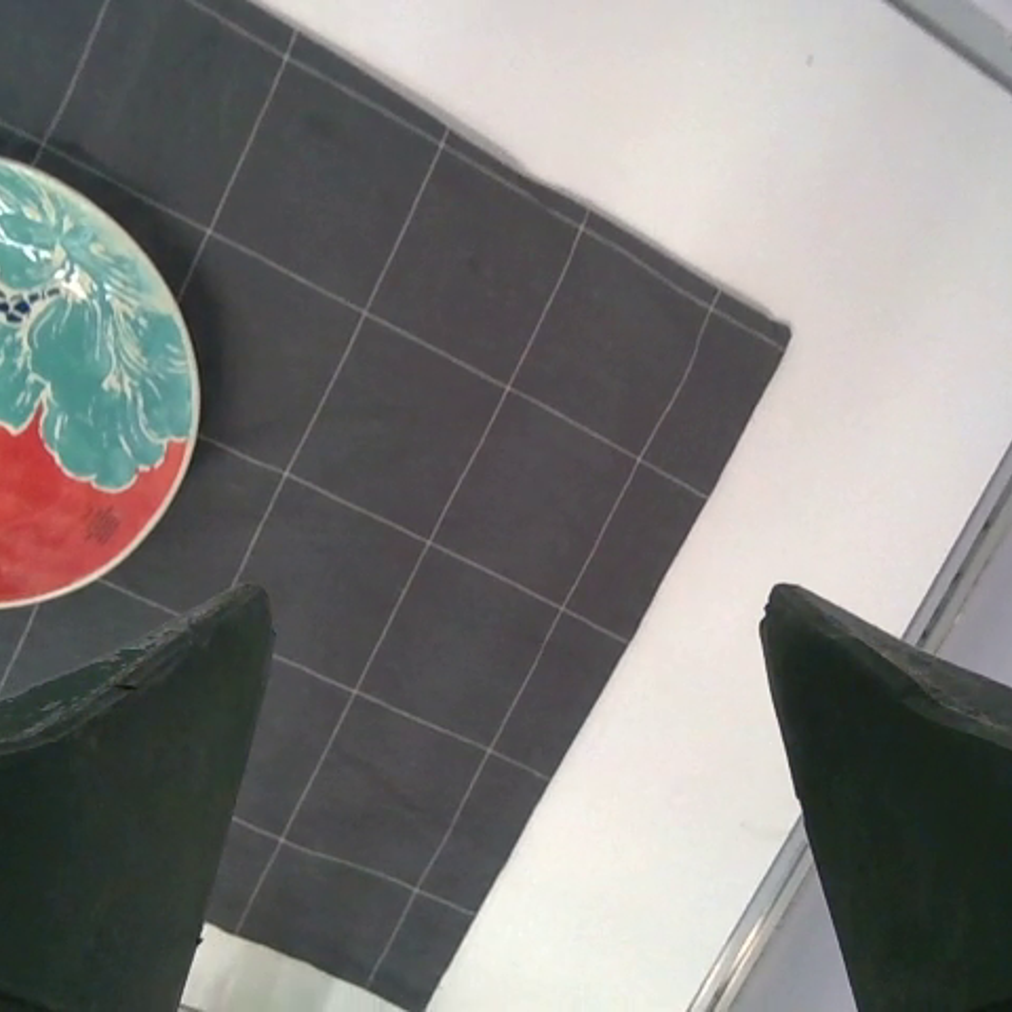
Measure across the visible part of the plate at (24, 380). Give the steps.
True span ≈ 21.1 cm
Edges: (22, 165), (22, 604)
Span in pixels = 604 − 165 = 439 px
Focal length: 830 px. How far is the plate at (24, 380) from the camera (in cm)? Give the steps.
Depth = focal length × true span ÷ span in pixels = 830 × 21.1 ÷ 439 = 39.9 cm
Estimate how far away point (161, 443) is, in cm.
41.5
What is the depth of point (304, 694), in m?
0.467
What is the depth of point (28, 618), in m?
0.437
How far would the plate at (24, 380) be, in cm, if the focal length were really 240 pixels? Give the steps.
Depth = focal length × true span ÷ span in pixels = 240 × 21.1 ÷ 439 = 11.5 cm
